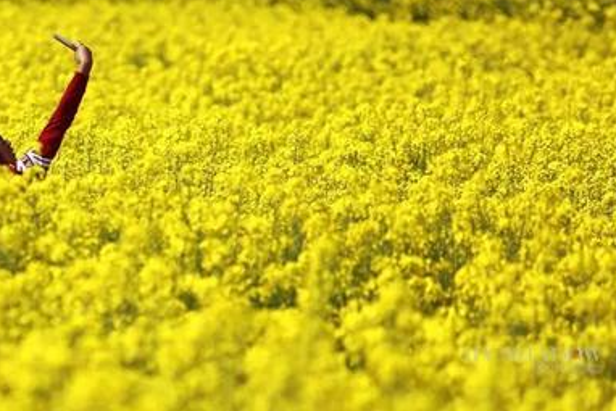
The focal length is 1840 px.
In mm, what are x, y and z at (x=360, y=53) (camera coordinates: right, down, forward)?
(448, -1296, 15750)

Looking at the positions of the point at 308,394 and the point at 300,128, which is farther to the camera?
the point at 300,128

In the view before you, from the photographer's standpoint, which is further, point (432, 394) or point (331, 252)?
point (331, 252)

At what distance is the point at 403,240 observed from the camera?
8.02 meters

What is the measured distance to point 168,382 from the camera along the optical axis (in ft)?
17.8

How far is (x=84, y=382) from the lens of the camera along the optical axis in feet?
15.9

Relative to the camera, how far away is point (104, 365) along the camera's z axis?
213 inches

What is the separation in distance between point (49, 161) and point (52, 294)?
276cm

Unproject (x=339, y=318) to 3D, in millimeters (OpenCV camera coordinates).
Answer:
(122, 438, 7162)

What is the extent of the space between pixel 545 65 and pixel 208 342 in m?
10.1

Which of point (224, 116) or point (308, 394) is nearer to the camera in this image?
point (308, 394)

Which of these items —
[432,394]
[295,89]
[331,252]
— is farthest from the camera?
[295,89]

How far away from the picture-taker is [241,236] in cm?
792

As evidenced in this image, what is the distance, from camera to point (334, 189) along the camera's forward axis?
9151mm

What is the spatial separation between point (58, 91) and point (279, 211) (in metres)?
5.64

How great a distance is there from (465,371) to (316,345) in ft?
1.59

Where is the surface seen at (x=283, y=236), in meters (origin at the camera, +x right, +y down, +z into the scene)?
(-0.11, 0.13, 7.90)

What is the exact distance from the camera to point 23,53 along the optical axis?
1512 cm

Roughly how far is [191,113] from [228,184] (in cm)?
336

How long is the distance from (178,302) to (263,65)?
8379mm

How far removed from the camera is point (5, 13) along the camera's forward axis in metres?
18.6

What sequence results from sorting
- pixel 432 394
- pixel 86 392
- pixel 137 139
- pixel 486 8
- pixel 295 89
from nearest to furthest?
pixel 86 392, pixel 432 394, pixel 137 139, pixel 295 89, pixel 486 8

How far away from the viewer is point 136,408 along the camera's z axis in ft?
16.2
